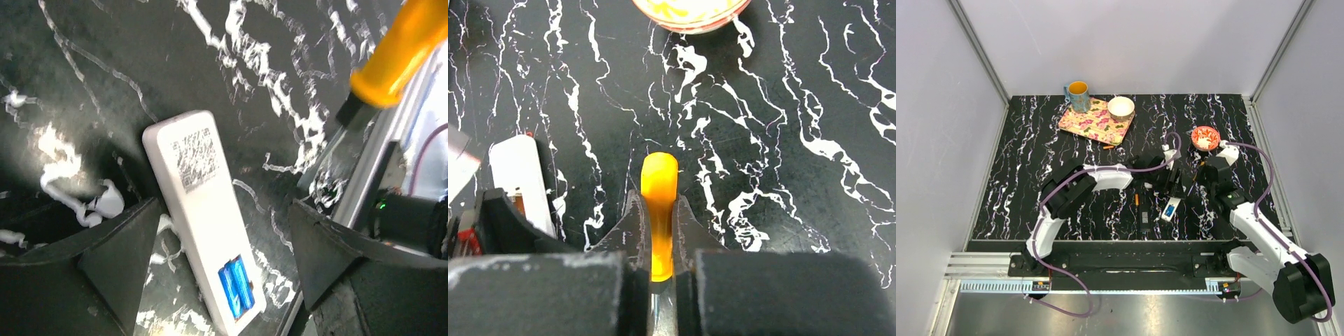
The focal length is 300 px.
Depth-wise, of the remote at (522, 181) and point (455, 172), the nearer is point (455, 172).
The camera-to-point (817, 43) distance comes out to 0.26m.
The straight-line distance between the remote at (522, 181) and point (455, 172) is 0.16m.
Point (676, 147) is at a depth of 0.27m.
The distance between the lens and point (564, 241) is 0.29m.
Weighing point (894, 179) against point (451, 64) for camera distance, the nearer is point (894, 179).
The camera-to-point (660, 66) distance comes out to 0.29m.
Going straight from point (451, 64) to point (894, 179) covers 0.48m.
